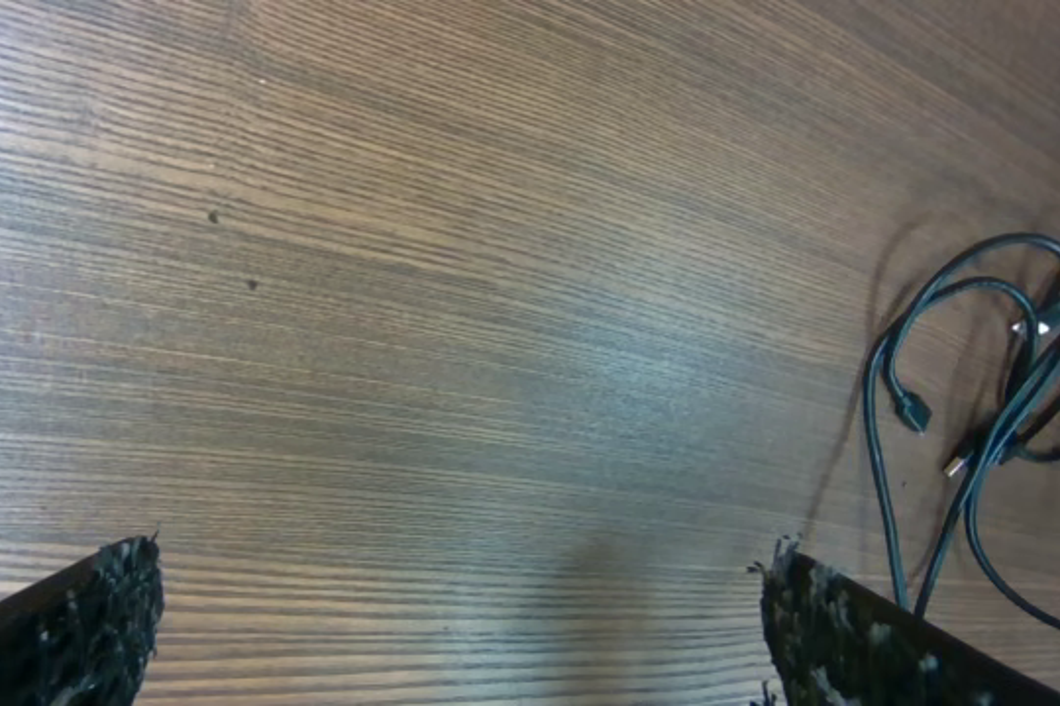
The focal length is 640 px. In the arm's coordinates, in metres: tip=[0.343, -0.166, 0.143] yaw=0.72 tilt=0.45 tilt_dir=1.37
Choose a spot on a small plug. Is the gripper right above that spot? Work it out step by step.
Small plug: pixel (913, 412)
Going straight down, the gripper lands at: (319, 370)
Error right in the image ≈ 0.329 m
Error up in the image ≈ -0.048 m
Image right, in the arm's axes = (cos(yaw), sin(yaw)) = (cos(0.72), sin(0.72)) = (0.752, 0.659)
Image up, in the arm's axes = (-sin(yaw), cos(yaw)) = (-0.659, 0.752)
Move = error right * image right + error up * image up = 0.329 * (0.752, 0.659) + (-0.048) * (-0.659, 0.752) = (0.279, 0.181) m
Target = tip + move = (0.343, -0.166) + (0.279, 0.181) = (0.622, 0.015) m
Length of the move = sqrt(0.279^2 + 0.181^2) = 0.333 m
Lined up (within 0.02 m)? 0.333 >= 0.02, so no
